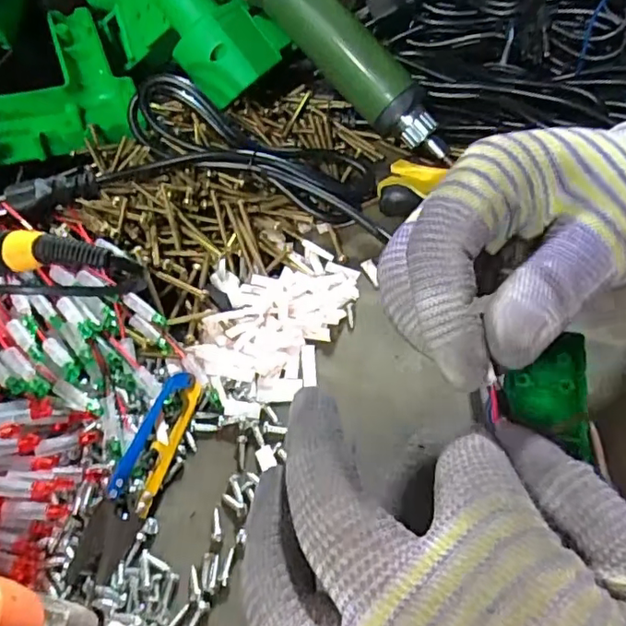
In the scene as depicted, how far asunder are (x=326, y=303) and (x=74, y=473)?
0.490ft

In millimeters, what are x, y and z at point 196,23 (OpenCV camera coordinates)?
(-76, -189, 353)

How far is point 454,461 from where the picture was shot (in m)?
0.165

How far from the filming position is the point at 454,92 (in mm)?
374

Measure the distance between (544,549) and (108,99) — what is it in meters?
0.404

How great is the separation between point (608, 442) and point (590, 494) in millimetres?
116

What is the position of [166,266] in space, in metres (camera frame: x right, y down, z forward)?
(-0.084, -0.027, 0.324)

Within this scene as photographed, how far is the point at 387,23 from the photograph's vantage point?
16.15 inches

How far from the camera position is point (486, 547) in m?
0.139

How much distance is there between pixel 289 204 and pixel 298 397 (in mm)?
190

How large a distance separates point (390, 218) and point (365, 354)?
0.353ft

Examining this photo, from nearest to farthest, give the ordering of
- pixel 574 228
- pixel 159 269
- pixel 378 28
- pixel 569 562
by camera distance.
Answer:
pixel 569 562 < pixel 574 228 < pixel 159 269 < pixel 378 28

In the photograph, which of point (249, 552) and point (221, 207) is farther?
point (221, 207)

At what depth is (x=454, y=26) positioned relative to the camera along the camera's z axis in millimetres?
409

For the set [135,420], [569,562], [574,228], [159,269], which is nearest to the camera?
[569,562]

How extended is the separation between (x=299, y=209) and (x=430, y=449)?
0.548ft

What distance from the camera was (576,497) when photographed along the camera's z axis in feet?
0.531

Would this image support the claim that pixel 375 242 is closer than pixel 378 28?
Yes

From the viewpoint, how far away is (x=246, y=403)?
0.953ft

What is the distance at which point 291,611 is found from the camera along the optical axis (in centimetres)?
15.0

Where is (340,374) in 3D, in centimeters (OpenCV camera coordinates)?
(1.5, 3.2, 30.1)

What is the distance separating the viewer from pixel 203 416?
0.293 meters

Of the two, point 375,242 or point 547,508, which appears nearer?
point 547,508
